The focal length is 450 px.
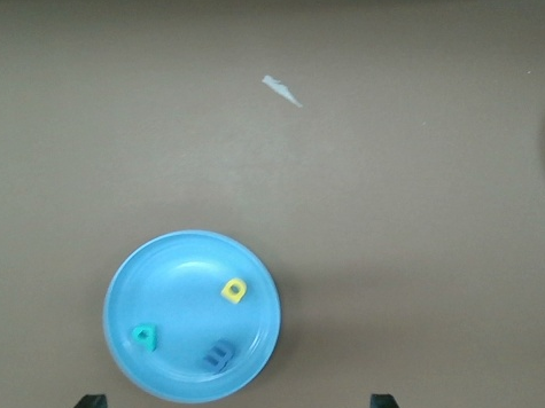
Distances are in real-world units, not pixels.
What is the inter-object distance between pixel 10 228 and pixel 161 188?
0.180 metres

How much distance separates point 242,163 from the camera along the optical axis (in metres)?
0.522

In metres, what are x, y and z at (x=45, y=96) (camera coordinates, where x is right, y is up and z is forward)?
(-0.259, 0.122, 0.512)

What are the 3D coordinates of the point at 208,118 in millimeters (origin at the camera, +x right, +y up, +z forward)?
(-74, 98, 520)

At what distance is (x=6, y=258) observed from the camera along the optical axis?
0.507 m

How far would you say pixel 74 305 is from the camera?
0.510 metres

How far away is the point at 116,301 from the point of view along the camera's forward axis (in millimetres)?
495

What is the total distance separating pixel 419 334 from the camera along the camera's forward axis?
0.529m

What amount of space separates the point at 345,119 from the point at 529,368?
38.1cm

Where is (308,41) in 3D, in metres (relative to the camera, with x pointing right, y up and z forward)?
(0.041, 0.186, 0.527)

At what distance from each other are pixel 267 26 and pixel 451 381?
18.77 inches

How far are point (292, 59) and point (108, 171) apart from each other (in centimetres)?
24.8

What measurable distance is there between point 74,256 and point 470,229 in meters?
0.471

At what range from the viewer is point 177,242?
1.666 ft

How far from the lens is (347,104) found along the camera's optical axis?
528 mm

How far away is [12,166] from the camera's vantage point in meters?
0.509

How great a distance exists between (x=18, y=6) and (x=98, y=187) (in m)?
0.221

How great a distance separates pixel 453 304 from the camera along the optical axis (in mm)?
532
